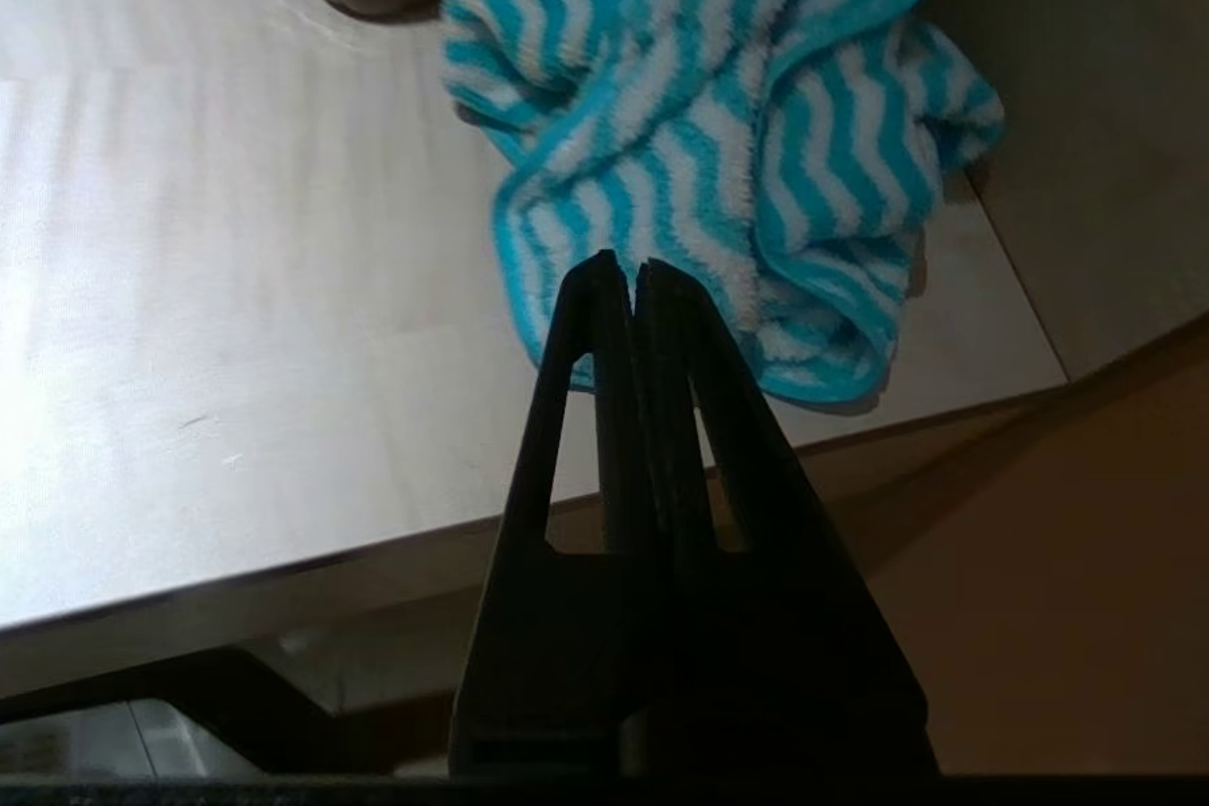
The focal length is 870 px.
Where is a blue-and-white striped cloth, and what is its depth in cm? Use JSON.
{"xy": [719, 96], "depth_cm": 26.7}
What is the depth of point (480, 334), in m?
0.315
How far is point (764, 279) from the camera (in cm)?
29.9
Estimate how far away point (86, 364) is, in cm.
29.4
